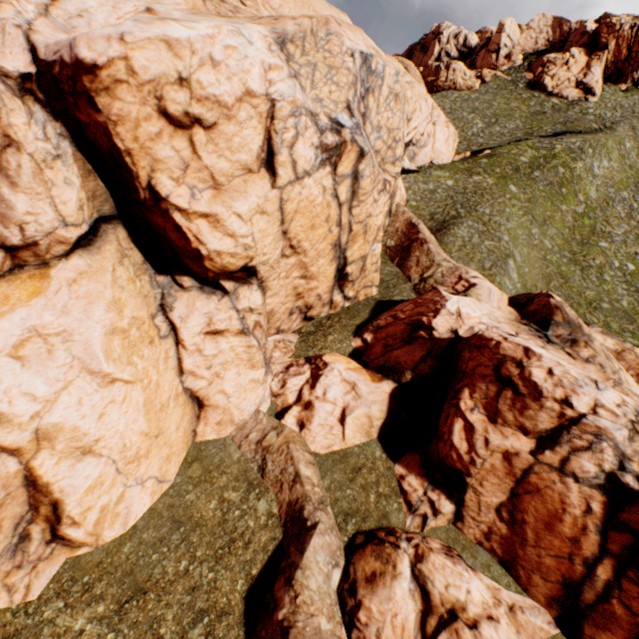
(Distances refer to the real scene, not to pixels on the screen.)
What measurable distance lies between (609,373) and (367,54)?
75.1 ft

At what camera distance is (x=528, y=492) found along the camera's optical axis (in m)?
13.0

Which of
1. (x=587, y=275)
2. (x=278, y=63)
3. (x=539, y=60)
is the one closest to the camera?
(x=278, y=63)

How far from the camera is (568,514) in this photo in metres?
12.3

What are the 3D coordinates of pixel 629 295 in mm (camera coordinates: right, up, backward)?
(29883, 2358, -30797)

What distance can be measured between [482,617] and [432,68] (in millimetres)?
90312

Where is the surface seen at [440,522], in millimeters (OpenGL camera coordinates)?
(5325, -8918, -14023)

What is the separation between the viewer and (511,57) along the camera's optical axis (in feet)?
223

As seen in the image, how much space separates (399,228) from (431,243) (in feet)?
12.1

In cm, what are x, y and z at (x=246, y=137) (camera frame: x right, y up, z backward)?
(-299, 741, -1300)

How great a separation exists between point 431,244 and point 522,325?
952 centimetres

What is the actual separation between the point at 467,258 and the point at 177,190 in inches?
958

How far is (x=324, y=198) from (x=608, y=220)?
133 ft

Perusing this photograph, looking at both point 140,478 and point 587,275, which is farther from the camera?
point 587,275

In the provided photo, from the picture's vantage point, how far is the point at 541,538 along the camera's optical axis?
41.5 feet

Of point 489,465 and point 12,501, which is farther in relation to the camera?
point 489,465

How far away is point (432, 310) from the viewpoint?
20.0 m

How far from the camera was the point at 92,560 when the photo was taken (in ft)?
36.9

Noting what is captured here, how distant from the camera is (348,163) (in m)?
15.9

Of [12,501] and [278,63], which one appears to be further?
[278,63]

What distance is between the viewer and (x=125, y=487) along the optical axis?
12.2m

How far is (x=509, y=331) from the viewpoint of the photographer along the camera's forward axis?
2083 cm

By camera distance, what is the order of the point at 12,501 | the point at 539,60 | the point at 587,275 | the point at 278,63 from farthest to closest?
the point at 539,60, the point at 587,275, the point at 278,63, the point at 12,501
